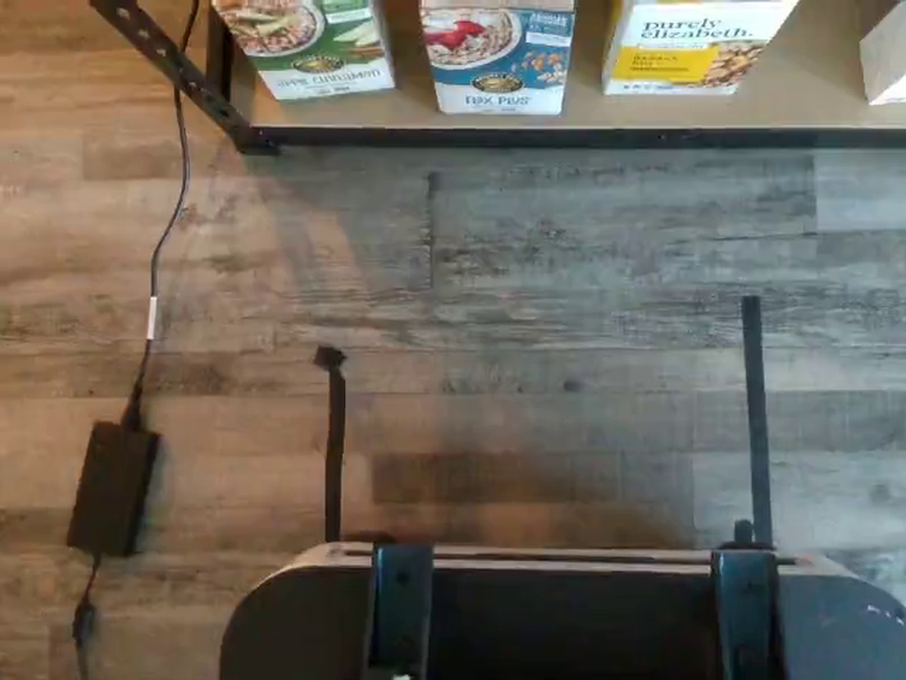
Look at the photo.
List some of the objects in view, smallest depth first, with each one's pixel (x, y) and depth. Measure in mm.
1. blue cereal box: [506, 57], 752 mm
2. white yellow cereal box: [656, 47], 754 mm
3. green oatmeal box: [299, 48], 775 mm
4. black power adapter: [113, 483], 952 mm

